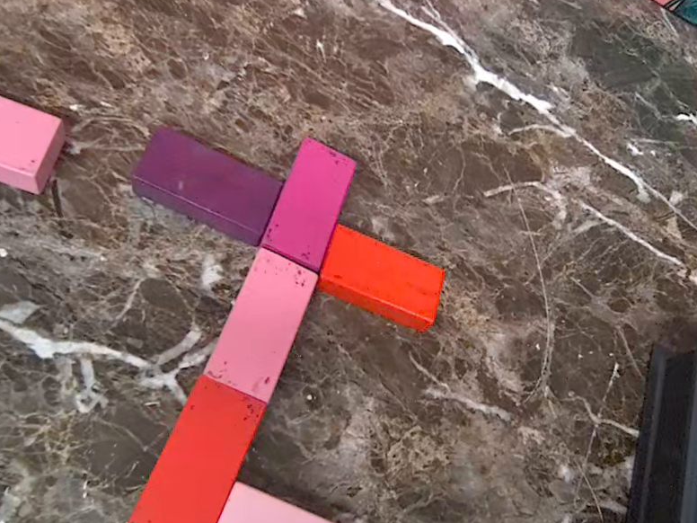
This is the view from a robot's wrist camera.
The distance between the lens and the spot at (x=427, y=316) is 0.295 m.
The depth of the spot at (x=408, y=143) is 0.348 m.
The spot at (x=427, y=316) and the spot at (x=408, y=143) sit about 0.102 m from each other.
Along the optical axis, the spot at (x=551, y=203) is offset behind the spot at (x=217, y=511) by 0.127 m.
